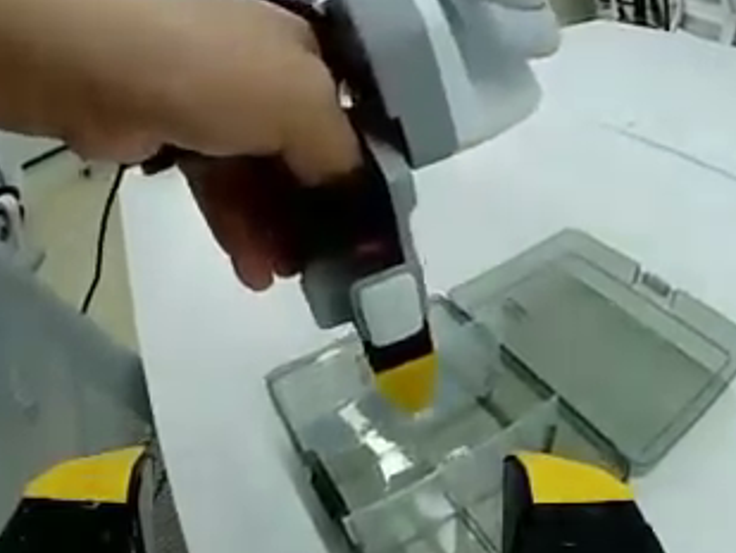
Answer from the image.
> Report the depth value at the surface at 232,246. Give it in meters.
0.190 m.
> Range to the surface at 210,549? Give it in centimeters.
23.4 cm.
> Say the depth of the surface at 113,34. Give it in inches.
4.3 in.
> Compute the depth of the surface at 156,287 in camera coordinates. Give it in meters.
0.450 m.
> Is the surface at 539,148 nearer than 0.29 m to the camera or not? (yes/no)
No.
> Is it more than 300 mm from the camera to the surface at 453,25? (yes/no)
No.
